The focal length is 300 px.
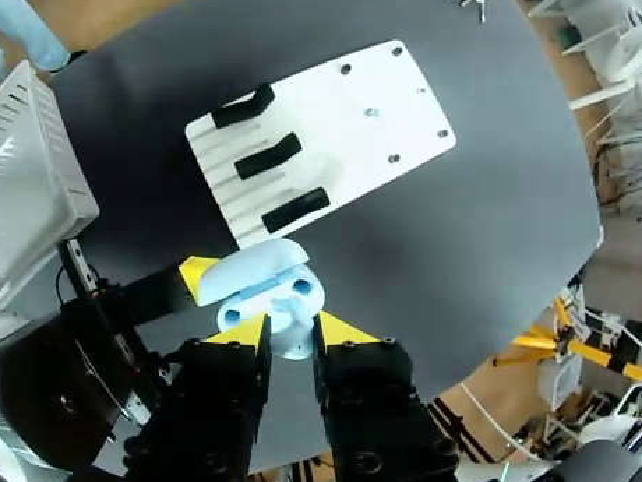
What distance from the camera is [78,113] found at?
262 mm

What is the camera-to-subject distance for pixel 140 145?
285mm

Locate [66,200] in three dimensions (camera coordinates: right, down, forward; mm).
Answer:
(-249, -32, 209)

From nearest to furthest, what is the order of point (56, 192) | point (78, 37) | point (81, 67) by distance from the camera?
1. point (56, 192)
2. point (81, 67)
3. point (78, 37)

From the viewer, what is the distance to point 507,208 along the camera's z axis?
1.229 feet

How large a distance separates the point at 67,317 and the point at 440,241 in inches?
15.05

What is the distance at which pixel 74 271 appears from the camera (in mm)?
117

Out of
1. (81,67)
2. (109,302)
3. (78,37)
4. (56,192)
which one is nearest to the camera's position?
(109,302)

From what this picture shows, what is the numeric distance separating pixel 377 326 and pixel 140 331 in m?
0.30

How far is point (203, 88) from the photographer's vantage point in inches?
11.43

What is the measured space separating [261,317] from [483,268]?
0.36 meters

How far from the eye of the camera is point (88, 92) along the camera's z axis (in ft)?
0.85

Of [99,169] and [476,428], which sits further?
[476,428]

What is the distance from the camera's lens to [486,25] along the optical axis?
344 millimetres

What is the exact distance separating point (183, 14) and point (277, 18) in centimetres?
12.9

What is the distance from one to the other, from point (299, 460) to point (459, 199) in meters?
0.45

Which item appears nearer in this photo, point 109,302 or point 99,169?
point 109,302

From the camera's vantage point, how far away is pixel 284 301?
4.51 inches

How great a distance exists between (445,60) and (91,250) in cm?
54.1

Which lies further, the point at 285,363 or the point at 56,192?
the point at 285,363

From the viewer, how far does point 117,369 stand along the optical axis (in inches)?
4.97

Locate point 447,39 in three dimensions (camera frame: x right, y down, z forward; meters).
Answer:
(0.195, -0.290, 0.334)

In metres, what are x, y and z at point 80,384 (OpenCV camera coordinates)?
(-0.123, 0.082, 0.103)
